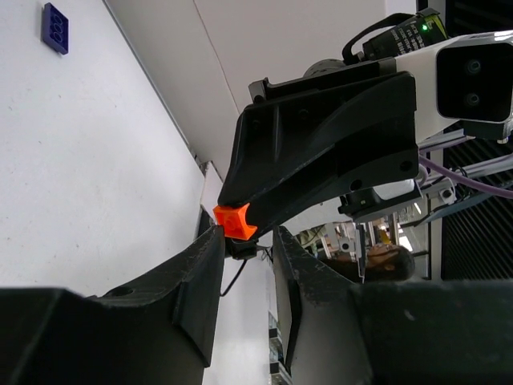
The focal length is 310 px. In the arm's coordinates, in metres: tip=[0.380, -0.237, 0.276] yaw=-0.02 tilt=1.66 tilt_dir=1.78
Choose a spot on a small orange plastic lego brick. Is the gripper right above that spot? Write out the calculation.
Small orange plastic lego brick: at (230, 218)
Where the gripper would land: (246, 231)
Error right in the picture ≈ -0.010 m
Error up in the picture ≈ 0.001 m
Picture right, in the arm's axes = (cos(yaw), sin(yaw)) = (cos(-0.02), sin(-0.02)) = (1.000, -0.020)
Picture up, in the arm's axes = (-sin(yaw), cos(yaw)) = (0.020, 1.000)
Move = error right × picture right + error up × picture up = -0.010 × (1.000, -0.020) + 0.001 × (0.020, 1.000) = (-0.010, 0.001) m
New position = tip + move = (0.380, -0.237) + (-0.010, 0.001) = (0.370, -0.236) m
Length of the move = √((-0.010)² + 0.001²) = 0.010 m
Lined up (within 0.02 m)? 0.010 < 0.02, so yes
